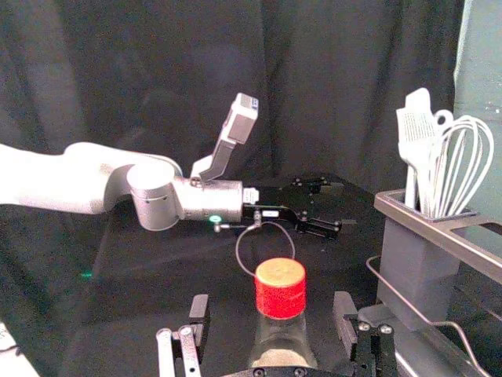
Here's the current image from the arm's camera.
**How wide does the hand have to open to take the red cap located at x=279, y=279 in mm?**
About 28 millimeters

